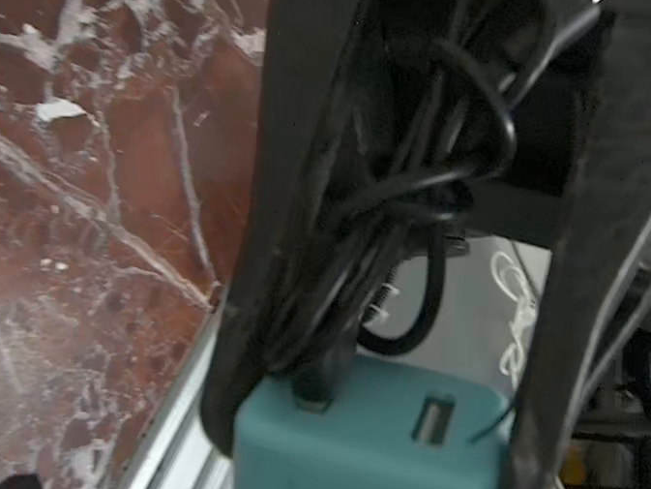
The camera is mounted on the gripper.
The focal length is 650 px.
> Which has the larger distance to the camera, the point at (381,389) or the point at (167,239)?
the point at (167,239)
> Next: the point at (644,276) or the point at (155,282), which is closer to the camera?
the point at (644,276)
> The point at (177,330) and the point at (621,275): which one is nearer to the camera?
the point at (621,275)
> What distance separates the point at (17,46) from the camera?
341 mm
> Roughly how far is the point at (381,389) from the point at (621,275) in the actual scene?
40 mm
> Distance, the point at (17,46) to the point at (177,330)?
175 mm
